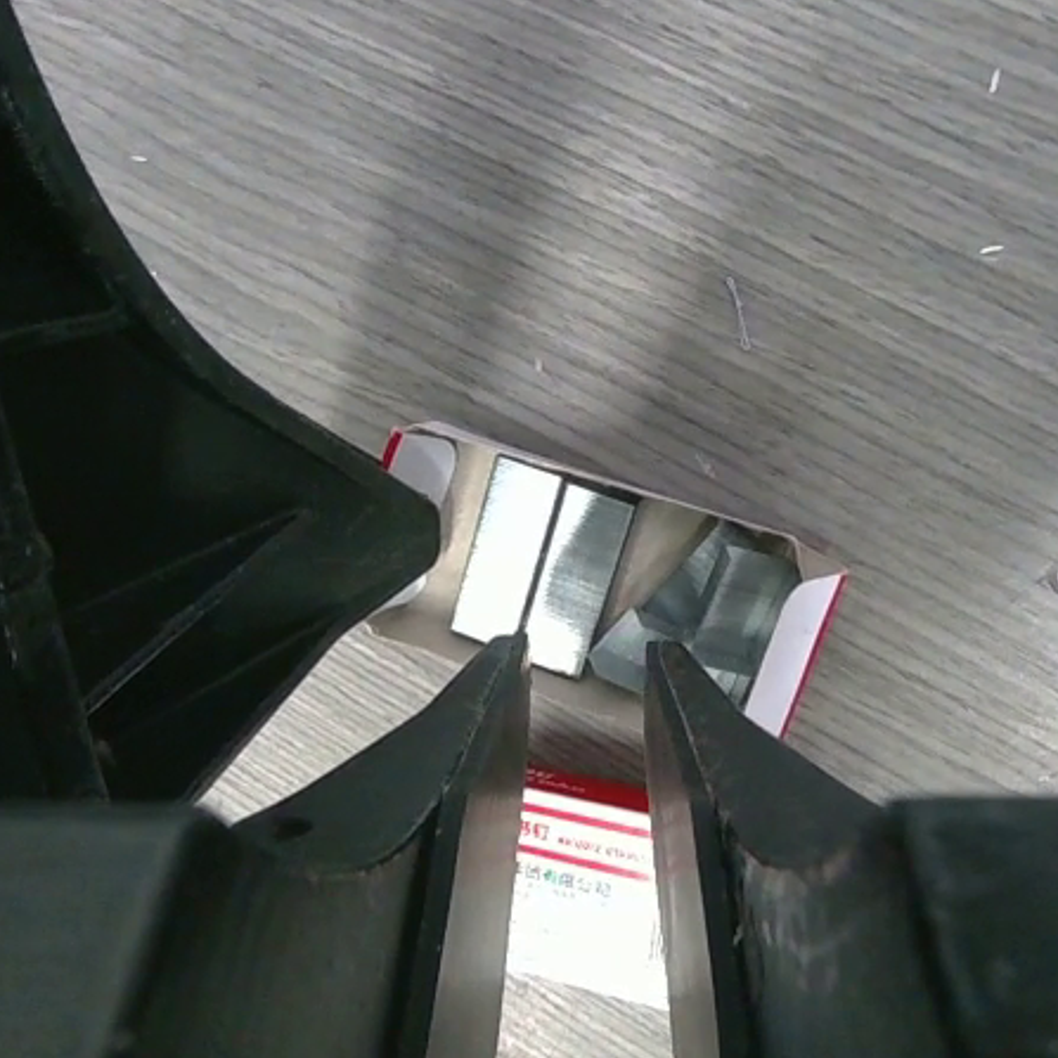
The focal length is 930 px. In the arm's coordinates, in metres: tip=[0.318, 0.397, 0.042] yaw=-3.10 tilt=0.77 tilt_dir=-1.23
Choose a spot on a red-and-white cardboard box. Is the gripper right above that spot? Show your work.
Red-and-white cardboard box: pixel (588, 898)
Going straight down, the gripper lands at: (612, 633)
Gap right in the image ≈ -0.004 m
Gap up in the image ≈ -0.051 m
Image right, in the arm's axes = (cos(yaw), sin(yaw)) = (cos(-3.10), sin(-3.10)) = (-0.999, -0.042)
Image up, in the arm's axes = (-sin(yaw), cos(yaw)) = (0.042, -0.999)
Move = gap right × image right + gap up × image up = -0.004 × (-0.999, -0.042) + (-0.051) × (0.042, -0.999) = (0.002, 0.051) m
Target = tip + move = (0.318, 0.397) + (0.002, 0.051) = (0.320, 0.448) m
Length of the move = √(0.002² + 0.051²) = 0.051 m
Lined up (within 0.02 m)? 0.051 ≥ 0.02, so no
